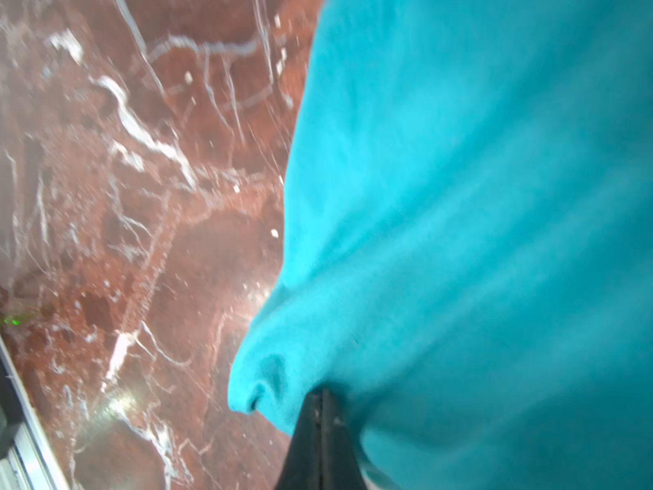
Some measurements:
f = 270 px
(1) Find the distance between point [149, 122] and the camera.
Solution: About 6.4 in.
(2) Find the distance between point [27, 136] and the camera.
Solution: About 8.6 in.
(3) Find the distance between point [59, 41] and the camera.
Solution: About 7.9 in.
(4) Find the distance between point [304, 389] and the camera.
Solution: About 4.1 in.
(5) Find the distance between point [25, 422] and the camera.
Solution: About 8.5 in.
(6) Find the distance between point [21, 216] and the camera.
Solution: About 8.7 in.
